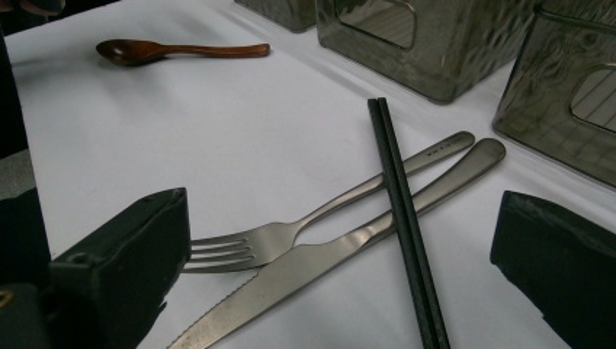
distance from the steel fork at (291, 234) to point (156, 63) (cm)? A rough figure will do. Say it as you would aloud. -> twenty-six centimetres
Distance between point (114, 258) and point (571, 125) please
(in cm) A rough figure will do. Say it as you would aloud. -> twenty-one centimetres
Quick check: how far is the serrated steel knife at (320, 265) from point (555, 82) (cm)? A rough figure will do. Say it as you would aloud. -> fifteen centimetres
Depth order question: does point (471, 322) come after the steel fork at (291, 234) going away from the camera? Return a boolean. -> false
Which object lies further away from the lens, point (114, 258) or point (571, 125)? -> point (571, 125)
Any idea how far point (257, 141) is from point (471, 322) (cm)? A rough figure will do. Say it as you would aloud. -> seventeen centimetres
